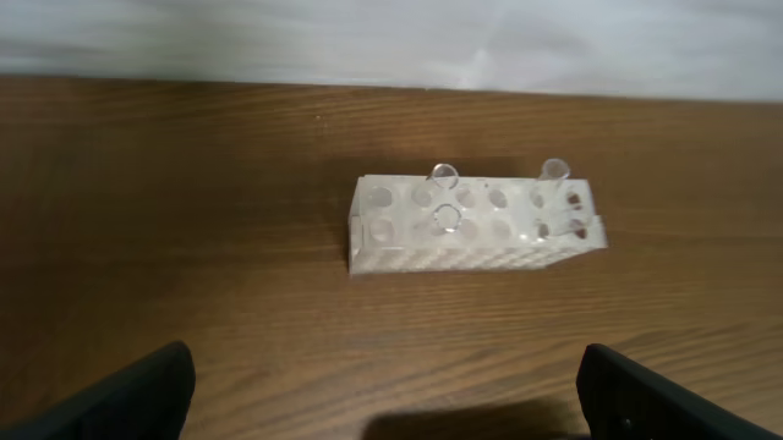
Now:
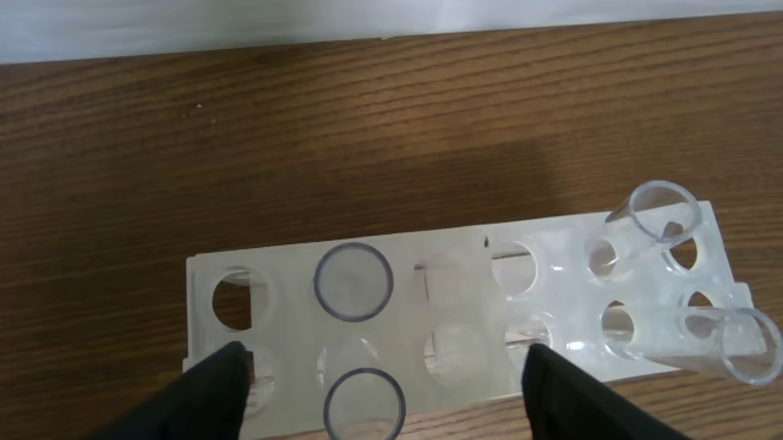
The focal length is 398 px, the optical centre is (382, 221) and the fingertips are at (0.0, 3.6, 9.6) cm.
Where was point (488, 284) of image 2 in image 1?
[487, 203]
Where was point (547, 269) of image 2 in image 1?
[513, 201]
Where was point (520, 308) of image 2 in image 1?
[501, 216]
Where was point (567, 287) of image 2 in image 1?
[521, 210]
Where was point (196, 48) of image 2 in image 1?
[316, 82]
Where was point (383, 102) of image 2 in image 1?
[424, 126]
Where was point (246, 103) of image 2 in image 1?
[345, 118]
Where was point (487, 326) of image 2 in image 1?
[486, 222]
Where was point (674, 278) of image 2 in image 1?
[569, 210]
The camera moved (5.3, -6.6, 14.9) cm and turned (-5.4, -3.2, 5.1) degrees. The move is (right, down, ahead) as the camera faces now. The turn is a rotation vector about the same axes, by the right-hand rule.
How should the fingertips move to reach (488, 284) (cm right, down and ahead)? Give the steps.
Same point in image 1: (487, 203)
Lens distortion: small
Corrected for the turn = (487, 203) rotated by (5.4, 3.2, -5.1) degrees = (509, 154)
Disparity in y = 154 − 284 = -130 px
Pixels from centre = 154 − 221 = -67 px
Depth = (focal length × move down − pixels from centre × move ahead) / disparity = (398 × (-6.6) − (-67) × 14.9) / (-130) = (-2626.8 − (-998.3)) / (-130) = -1628.5 / (-130) = 12.5 cm
Right of the camera = (x − centre x) × depth / focal length = (488 − 382) × 12.5 / 398 = 3.3 cm
Down from the camera = (y − centre y) × depth / focal length = (284 − 221) × 12.5 / 398 = 2.0 cm
Offset = (right, down, depth) − fingertips = (3.3, 2.0, 12.5) − (0.0, 3.6, 9.6) = (3.3, -1.6, 2.9) cm
Is that point where the fingertips would close? no
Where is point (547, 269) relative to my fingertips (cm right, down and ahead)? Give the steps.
Same point in image 1: (513, 201)
Lens distortion: small
Corrected for the turn = (513, 201) rotated by (5.4, 3.2, -5.1) degrees = (536, 149)
Disparity in y = 149 − 269 = -120 px
Pixels from centre = 149 − 221 = -72 px
Depth = (focal length × move down − pixels from centre × move ahead) / disparity = (398 × (-6.6) − (-72) × 14.9) / (-120) = (-2626.8 − (-1072.8)) / (-120) = -1554 / (-120) = 12.9 cm
Right of the camera = (x − centre x) × depth / focal length = (547 − 382) × 12.9 / 398 = 5.3 cm
Down from the camera = (y − centre y) × depth / focal length = (269 − 221) × 12.9 / 398 = 1.6 cm
Offset = (right, down, depth) − fingertips = (5.3, 1.6, 12.9) − (0.0, 3.6, 9.6) = (5.3, -2.0, 3.3) cm
Is that point where the fingertips would close? no
